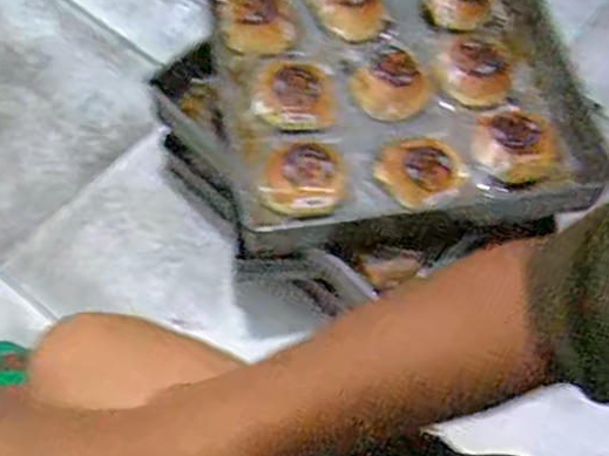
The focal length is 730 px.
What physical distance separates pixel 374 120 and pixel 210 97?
20.6 cm

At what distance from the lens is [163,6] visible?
131.4cm

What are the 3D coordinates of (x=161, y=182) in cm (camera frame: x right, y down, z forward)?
(-21.6, -6.9, 110.2)

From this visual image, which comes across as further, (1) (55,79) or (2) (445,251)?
(1) (55,79)

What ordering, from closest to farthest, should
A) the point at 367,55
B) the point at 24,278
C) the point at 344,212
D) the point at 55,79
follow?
the point at 344,212
the point at 367,55
the point at 24,278
the point at 55,79

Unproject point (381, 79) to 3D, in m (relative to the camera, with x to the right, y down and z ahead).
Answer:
(0.096, -0.184, 0.911)

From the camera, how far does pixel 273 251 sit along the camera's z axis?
2.667ft

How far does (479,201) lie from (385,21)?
286 mm

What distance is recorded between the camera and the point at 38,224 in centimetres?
104.9

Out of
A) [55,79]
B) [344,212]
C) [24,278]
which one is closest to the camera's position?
[344,212]

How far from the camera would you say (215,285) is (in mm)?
1022

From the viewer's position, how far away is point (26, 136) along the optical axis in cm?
112.5

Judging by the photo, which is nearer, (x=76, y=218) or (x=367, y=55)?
(x=367, y=55)

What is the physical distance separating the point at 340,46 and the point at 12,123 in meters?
0.54

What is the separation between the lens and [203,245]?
3.456ft

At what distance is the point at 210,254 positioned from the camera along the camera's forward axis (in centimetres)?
104.7

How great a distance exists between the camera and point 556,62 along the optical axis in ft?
3.13

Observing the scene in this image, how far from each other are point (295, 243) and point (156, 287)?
29.2cm

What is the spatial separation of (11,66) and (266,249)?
66.7cm

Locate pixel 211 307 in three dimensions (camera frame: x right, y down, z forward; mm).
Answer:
(-128, 110, 1004)

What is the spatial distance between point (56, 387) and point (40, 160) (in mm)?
779

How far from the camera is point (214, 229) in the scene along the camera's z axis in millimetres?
1068

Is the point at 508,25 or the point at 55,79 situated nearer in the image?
the point at 508,25
